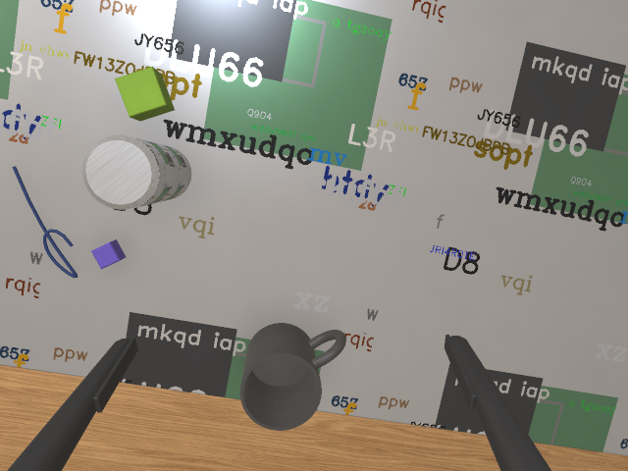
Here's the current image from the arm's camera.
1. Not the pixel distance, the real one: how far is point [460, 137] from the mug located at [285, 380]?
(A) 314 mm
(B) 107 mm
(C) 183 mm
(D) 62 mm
A
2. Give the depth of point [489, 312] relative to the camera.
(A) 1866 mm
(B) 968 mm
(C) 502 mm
C
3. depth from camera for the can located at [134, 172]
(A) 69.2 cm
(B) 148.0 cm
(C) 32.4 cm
C
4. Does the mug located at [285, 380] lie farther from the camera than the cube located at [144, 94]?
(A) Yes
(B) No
A
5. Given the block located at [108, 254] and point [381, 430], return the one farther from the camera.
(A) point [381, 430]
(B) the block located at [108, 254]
A
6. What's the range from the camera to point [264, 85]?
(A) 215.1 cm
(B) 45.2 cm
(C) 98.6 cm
B
